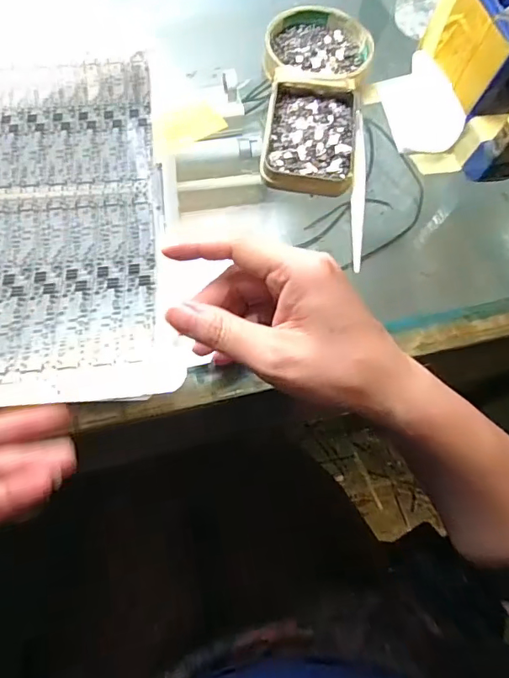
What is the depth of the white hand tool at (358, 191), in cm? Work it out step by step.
Edge pixels: (359, 109), (358, 273)
True size across the line of sight ≈ 11.1 cm
Size in the image = sqrt((359 - 358)^2 + (273 - 109)^2) = 164 px
Focal length ≈ 480 px
Depth = focal length * true size / size in the image = 480 * 11.1 / 164 = 32.5 cm
